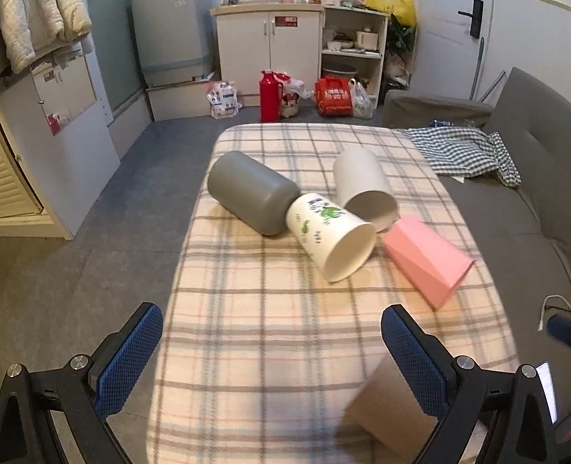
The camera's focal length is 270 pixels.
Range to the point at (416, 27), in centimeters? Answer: The camera is 145.6 cm from the point at (416, 27).
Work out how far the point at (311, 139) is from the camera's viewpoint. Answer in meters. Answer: Roughly 0.476 m from the viewpoint.
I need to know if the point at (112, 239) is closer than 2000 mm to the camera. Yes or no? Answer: Yes.
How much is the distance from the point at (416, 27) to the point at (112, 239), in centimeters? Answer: 249.0 cm
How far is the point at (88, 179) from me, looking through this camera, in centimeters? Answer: It's about 105.6 cm away.
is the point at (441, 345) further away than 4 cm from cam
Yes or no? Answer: Yes.
